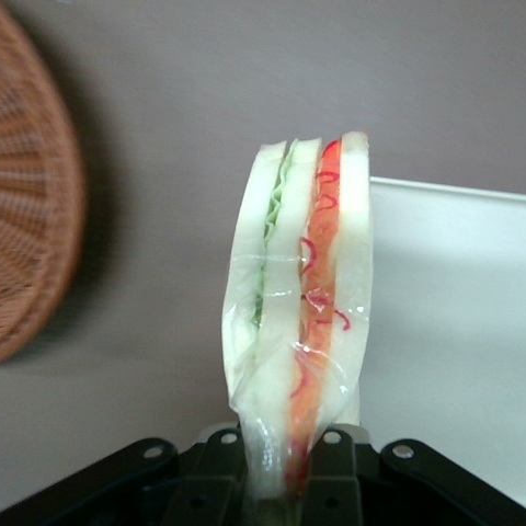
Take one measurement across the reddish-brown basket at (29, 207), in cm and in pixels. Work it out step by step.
Real span ~ 18.8 cm
Opposite edges: (27, 39), (27, 340)
Span in pixels = 340 - 39 = 301 px
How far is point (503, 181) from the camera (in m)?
0.307
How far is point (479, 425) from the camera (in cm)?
34.9
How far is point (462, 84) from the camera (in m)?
0.294
